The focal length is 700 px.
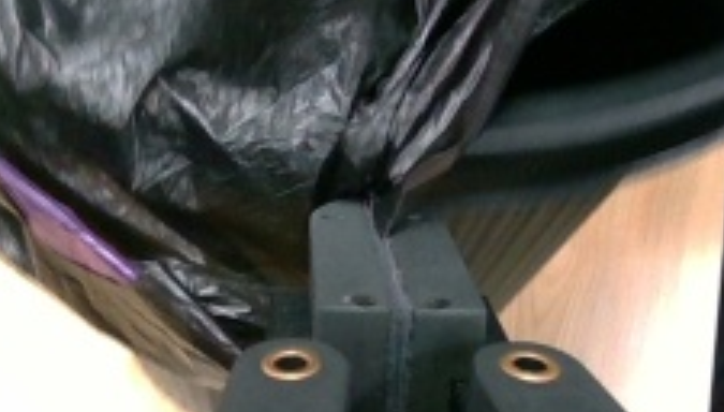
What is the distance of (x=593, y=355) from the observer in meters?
0.383

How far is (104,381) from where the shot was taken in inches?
13.46

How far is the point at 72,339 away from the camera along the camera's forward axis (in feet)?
1.154

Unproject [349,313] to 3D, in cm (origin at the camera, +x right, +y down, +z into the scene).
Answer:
(-0.2, 1.4, 8.7)

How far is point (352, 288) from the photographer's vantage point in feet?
0.300

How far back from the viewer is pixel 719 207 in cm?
44.8

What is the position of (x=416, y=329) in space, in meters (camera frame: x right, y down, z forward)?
(0.007, 0.016, 0.087)

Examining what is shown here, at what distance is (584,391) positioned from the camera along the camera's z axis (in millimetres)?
74

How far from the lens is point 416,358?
0.288 ft

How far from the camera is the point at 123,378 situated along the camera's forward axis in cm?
34.4

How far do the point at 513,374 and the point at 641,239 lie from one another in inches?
15.02

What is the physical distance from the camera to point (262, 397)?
71 millimetres

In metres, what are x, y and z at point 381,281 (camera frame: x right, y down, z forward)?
(0.002, 0.010, 0.094)
